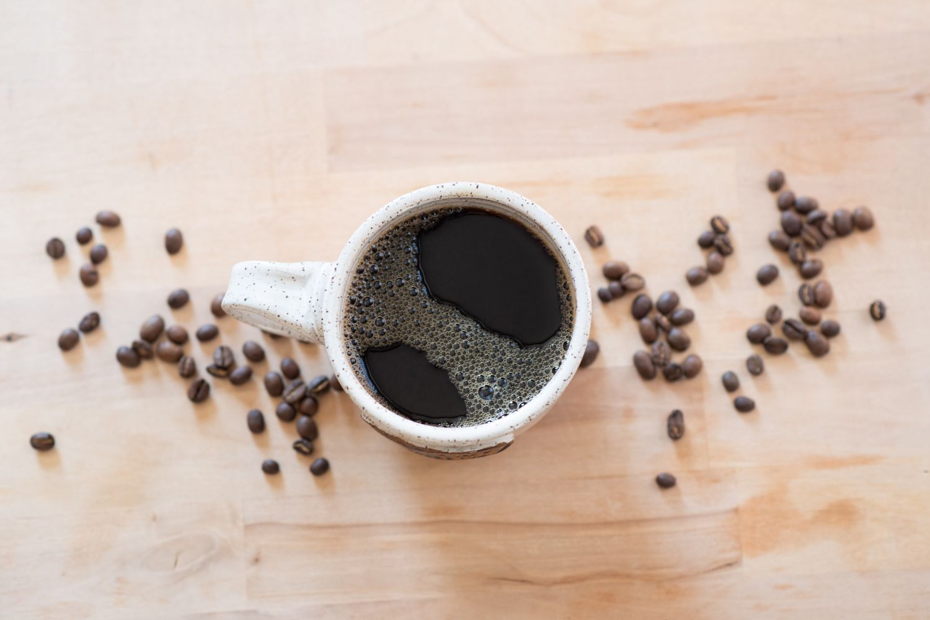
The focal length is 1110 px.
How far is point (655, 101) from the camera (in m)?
0.472
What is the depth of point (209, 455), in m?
0.464
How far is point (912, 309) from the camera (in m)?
0.468
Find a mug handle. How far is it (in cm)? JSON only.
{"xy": [279, 297], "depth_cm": 38.8}
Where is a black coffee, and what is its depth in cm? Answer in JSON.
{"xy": [457, 316], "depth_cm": 40.0}
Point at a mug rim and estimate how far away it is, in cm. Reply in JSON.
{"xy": [483, 428], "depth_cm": 36.6}
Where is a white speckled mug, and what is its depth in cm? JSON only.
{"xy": [325, 297], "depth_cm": 37.3}
